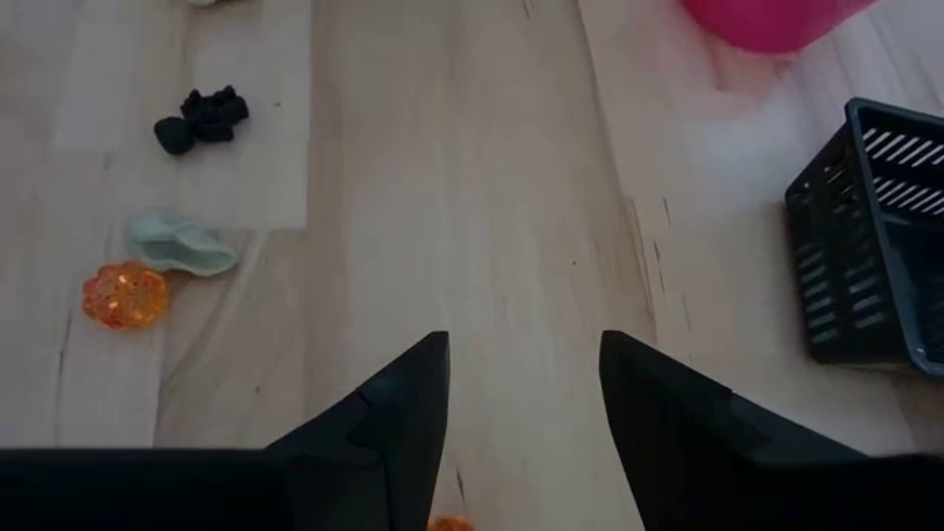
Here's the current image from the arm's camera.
With fingertips that can travel 6 cm in a straight line, would the gripper manage to reach the orange pumpkin located at (x=127, y=292)? True or false?
False.

In a straight line, is the black trinket located at (x=199, y=121) within 33 cm of where the gripper's fingertips are? True or false?
True.

